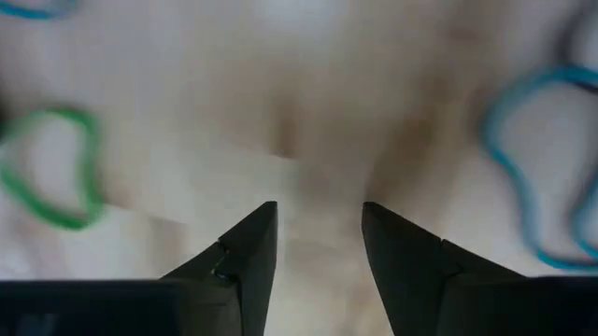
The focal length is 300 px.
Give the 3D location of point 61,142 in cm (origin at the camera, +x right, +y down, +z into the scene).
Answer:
(-9.9, -1.0, 12.7)

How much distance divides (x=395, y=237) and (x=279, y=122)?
52 mm

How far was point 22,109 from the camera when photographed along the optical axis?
122mm

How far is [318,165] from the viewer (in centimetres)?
10.8

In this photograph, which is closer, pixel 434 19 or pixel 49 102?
pixel 434 19

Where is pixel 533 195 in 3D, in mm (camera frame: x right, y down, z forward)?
(77, 9, 98)

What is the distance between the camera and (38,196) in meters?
0.146

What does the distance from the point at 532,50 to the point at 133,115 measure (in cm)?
12.9

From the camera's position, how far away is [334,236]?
122 mm

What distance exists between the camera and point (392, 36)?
3.33 inches

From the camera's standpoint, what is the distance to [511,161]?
0.310 feet

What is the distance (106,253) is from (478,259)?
0.549ft

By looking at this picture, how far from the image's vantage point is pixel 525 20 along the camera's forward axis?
0.252 feet

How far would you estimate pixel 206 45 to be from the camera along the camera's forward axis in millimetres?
96

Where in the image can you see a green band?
(54, 170)

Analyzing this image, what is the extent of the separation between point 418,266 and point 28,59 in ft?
0.479

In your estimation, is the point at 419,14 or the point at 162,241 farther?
the point at 162,241

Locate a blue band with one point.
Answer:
(535, 177)

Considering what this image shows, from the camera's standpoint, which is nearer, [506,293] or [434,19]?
[506,293]
